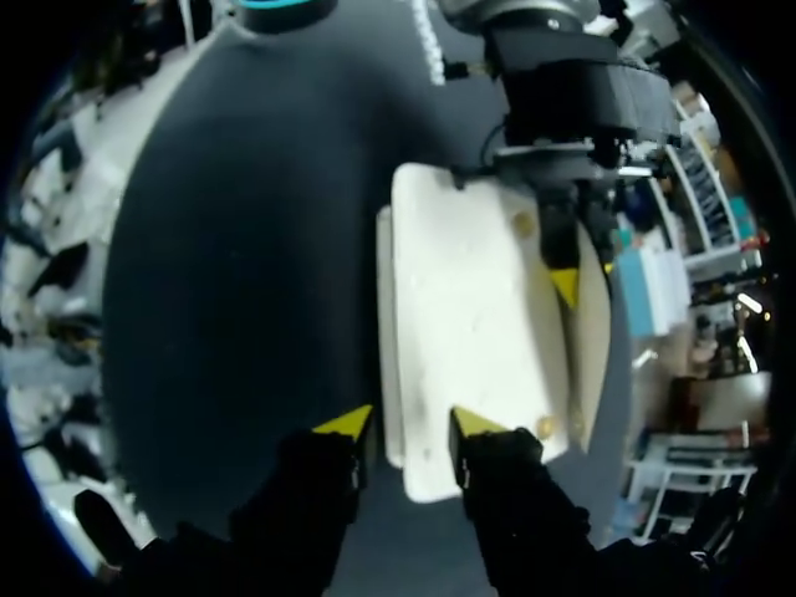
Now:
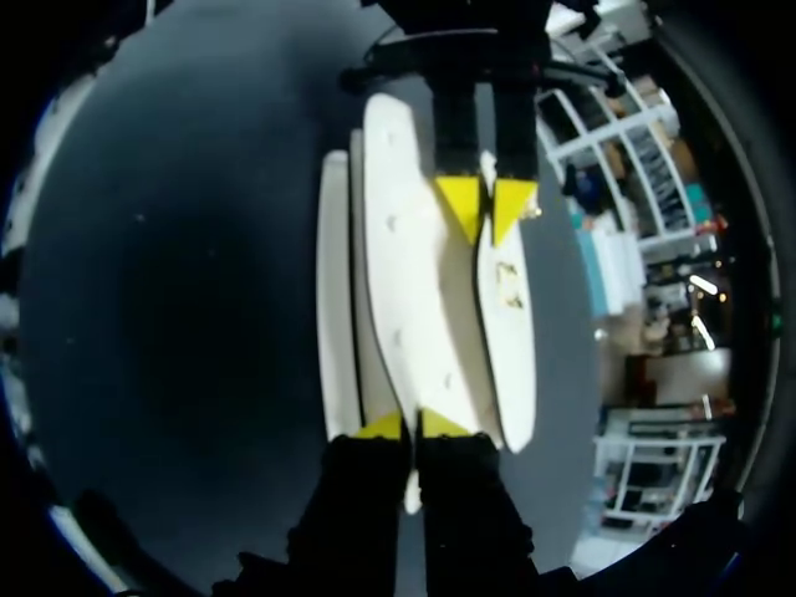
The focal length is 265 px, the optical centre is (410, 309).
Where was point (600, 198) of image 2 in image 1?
[649, 212]
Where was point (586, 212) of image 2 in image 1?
[635, 228]
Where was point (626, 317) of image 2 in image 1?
[673, 338]
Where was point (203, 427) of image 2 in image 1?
[288, 420]
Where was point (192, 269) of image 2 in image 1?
[286, 299]
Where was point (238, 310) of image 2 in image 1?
[325, 333]
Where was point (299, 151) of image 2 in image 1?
[368, 201]
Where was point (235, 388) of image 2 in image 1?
[319, 392]
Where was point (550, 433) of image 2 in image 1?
[577, 449]
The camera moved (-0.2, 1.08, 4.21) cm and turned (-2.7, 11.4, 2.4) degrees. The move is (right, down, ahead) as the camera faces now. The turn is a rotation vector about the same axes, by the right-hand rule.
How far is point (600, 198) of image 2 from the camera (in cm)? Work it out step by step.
Same point in image 1: (649, 212)
Lens distortion: too large to triangulate
Depth ≈ 211.1 cm
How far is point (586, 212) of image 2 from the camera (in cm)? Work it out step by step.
Same point in image 1: (635, 228)
Lens distortion: too large to triangulate
Depth ≈ 227.9 cm
